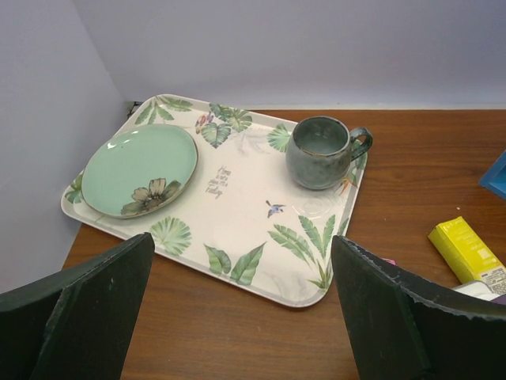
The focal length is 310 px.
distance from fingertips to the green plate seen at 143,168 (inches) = 16.8
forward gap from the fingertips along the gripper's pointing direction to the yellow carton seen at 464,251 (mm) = 118
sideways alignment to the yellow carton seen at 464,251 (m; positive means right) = 0.268
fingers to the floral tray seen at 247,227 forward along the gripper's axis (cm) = 18.4
